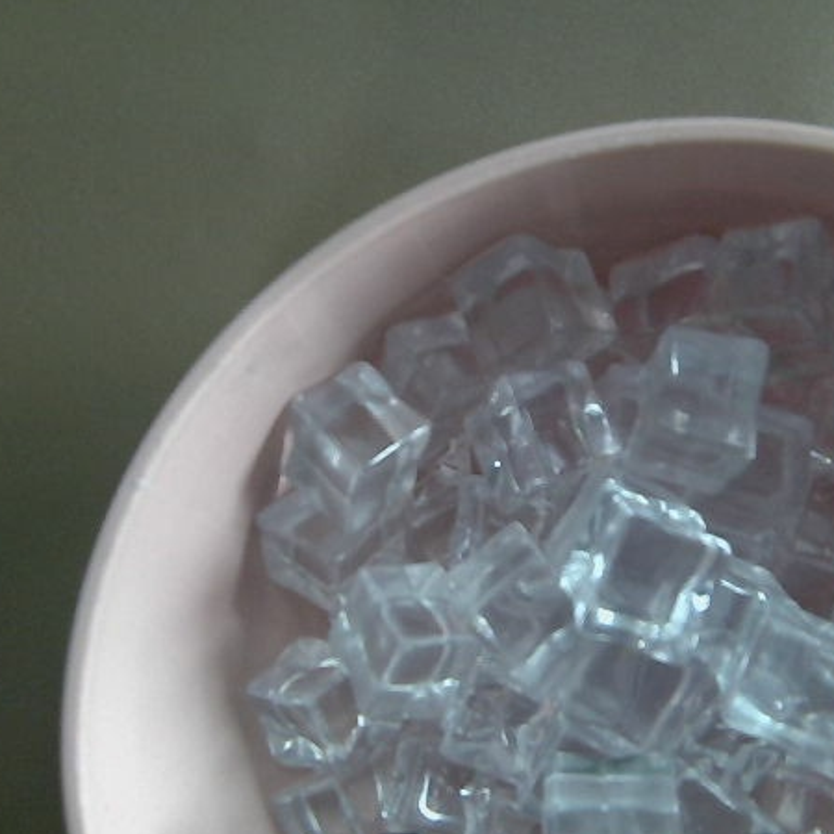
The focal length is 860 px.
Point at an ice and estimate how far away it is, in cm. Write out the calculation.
Position in the image: (532, 303)
Endpoints: (470, 327), (594, 279)
Apparent span = sqrt((594 - 470)^2 + (327 - 279)^2) = 133 px
Physical span: about 2.7 cm
Depth = focal length * physical span / apparent span = 860 * 2.7 / 133 = 17.5 cm
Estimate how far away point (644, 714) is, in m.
0.166
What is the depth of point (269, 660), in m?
0.191
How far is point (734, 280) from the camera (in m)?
0.164
